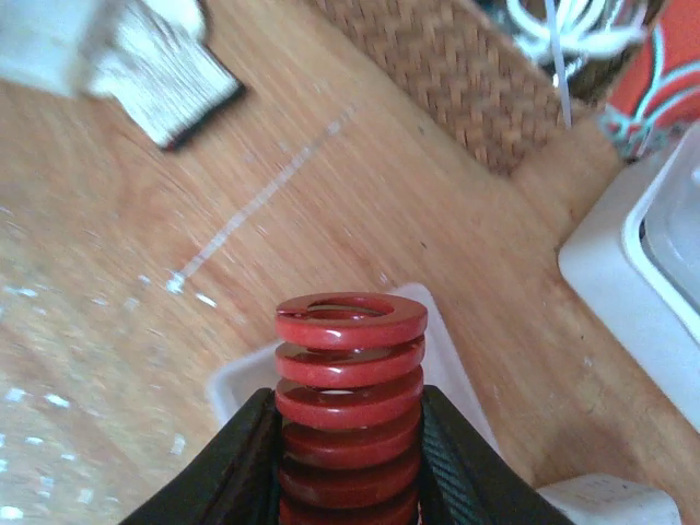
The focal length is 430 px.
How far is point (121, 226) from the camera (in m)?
0.23
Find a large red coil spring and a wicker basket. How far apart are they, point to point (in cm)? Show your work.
Large red coil spring: at (348, 391), depth ≈ 7.7 cm
Wicker basket: at (439, 48), depth ≈ 26.1 cm
Difference across the image ≈ 16.5 cm
Depth difference = 26.1 - 7.7 = 18.4 cm
Straight-line distance = √(difference across the image² + depth difference²) = √(16.5² + 18.4²) = 24.7 cm
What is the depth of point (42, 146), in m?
0.23
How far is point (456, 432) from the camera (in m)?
0.07
